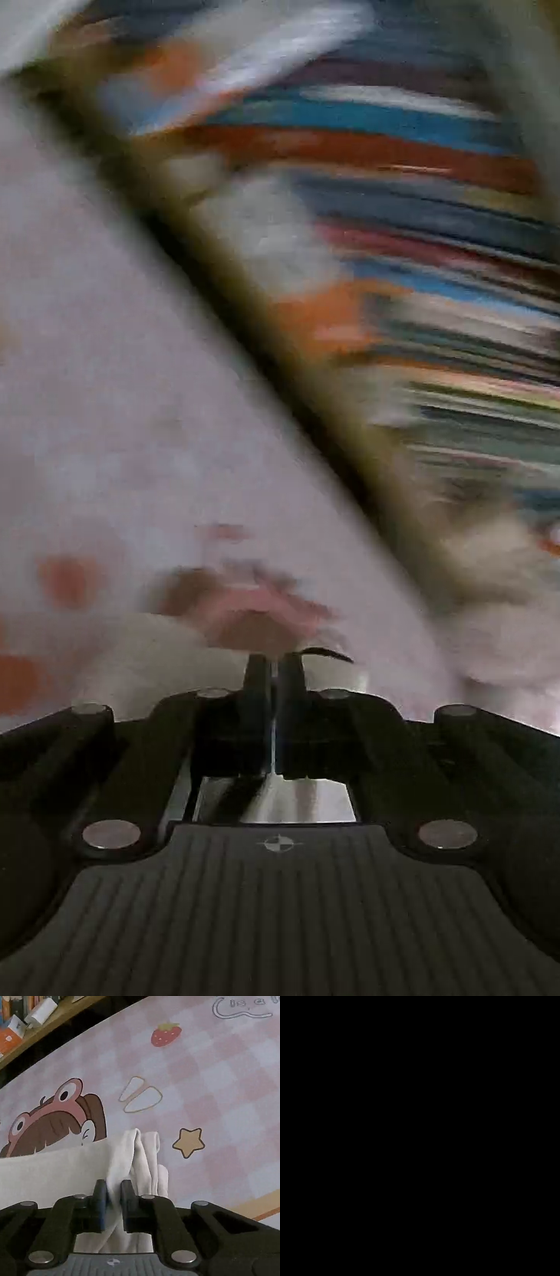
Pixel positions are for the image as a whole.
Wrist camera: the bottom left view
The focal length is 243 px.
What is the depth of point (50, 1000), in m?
0.381
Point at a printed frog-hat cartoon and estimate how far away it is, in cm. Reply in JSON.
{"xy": [58, 1120], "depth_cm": 28.7}
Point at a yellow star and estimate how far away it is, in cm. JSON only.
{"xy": [189, 1142], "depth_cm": 18.0}
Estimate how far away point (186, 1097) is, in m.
0.202
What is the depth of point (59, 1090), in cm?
31.7
